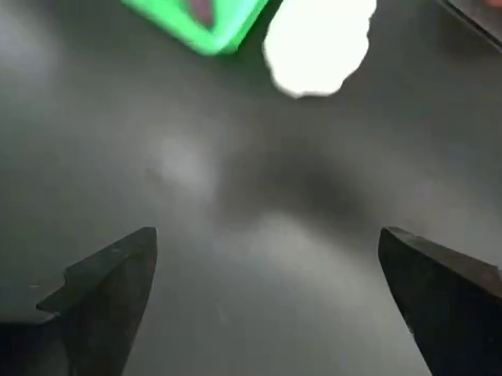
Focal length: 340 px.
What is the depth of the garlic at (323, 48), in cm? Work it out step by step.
True span: about 5.9 cm
Edges: (262, 48), (367, 48)
Apparent span = 367 - 262 = 105 px
Distance from the camera = focal length * true span / apparent span = 340 * 5.9 / 105 = 19.1 cm
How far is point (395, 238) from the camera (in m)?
0.098
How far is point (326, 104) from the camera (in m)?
0.222
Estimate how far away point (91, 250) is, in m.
0.253
